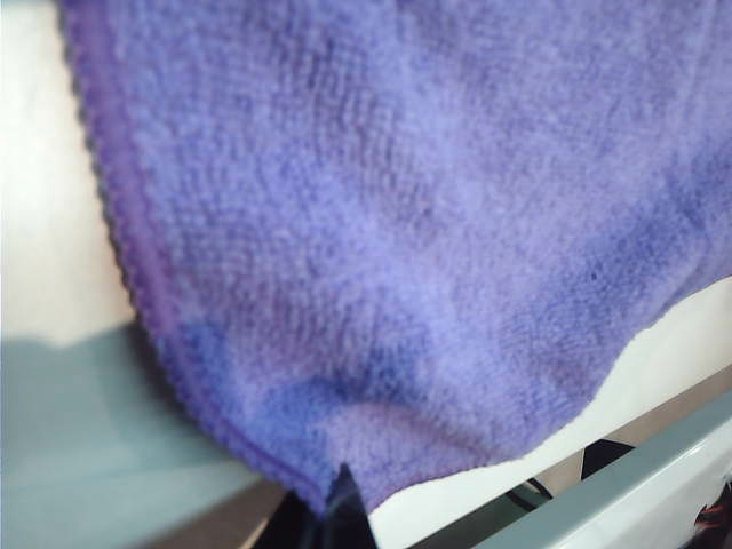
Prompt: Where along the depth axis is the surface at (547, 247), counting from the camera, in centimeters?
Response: 13.0

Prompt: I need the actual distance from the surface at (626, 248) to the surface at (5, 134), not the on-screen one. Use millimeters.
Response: 142

